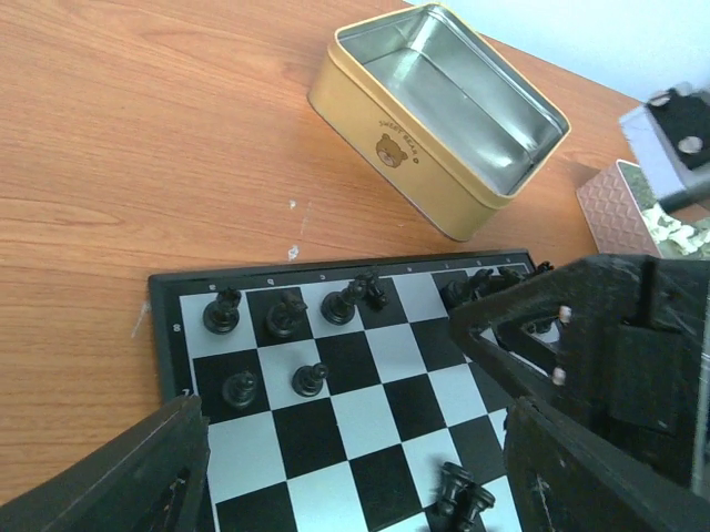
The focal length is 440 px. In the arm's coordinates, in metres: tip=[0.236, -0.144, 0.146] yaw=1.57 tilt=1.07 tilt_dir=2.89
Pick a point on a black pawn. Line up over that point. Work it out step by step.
Black pawn: pixel (308, 377)
Where the gripper would land: (240, 486)
Offset right in the picture ≈ 0.022 m
Offset up in the picture ≈ 0.048 m
Picture right, in the arm's axes = (cos(yaw), sin(yaw)) = (cos(1.57), sin(1.57)) = (0.001, 1.000)
Picture up, in the arm's axes = (-sin(yaw), cos(yaw)) = (-1.000, 0.001)
Move = offset right × picture right + offset up × picture up = 0.022 × (0.001, 1.000) + 0.048 × (-1.000, 0.001) = (-0.048, 0.022) m
Target = tip + move = (0.236, -0.144) + (-0.048, 0.022) = (0.188, -0.122) m
Distance to move = √((-0.048)² + 0.022²) = 0.053 m
Lined up already (within 0.02 m)? 0.053 ≥ 0.02, so no
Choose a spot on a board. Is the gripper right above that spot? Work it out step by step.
Board: pixel (348, 459)
Where the gripper would land: (240, 486)
Offset right in the picture ≈ 0.050 m
Offset up in the picture ≈ 0.015 m
Picture right, in the arm's axes = (cos(yaw), sin(yaw)) = (cos(1.57), sin(1.57)) = (0.001, 1.000)
Picture up, in the arm's axes = (-sin(yaw), cos(yaw)) = (-1.000, 0.001)
Move = offset right × picture right + offset up × picture up = 0.050 × (0.001, 1.000) + 0.015 × (-1.000, 0.001) = (-0.015, 0.050) m
Target = tip + move = (0.236, -0.144) + (-0.015, 0.050) = (0.221, -0.094) m
Distance to move = √((-0.015)² + 0.050²) = 0.052 m
Lined up (within 0.02 m)? 0.052 ≥ 0.02, so no
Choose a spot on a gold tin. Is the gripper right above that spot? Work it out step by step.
Gold tin: pixel (413, 88)
Where the gripper would land: (240, 486)
Offset right in the picture ≈ 0.117 m
Offset up in the picture ≈ 0.359 m
Picture right, in the arm's axes = (cos(yaw), sin(yaw)) = (cos(1.57), sin(1.57)) = (0.001, 1.000)
Picture up, in the arm's axes = (-sin(yaw), cos(yaw)) = (-1.000, 0.001)
Move = offset right × picture right + offset up × picture up = 0.117 × (0.001, 1.000) + 0.359 × (-1.000, 0.001) = (-0.359, 0.117) m
Target = tip + move = (0.236, -0.144) + (-0.359, 0.117) = (-0.123, -0.027) m
Distance to move = √((-0.359)² + 0.117²) = 0.378 m
Lined up (within 0.02 m)? 0.378 ≥ 0.02, so no
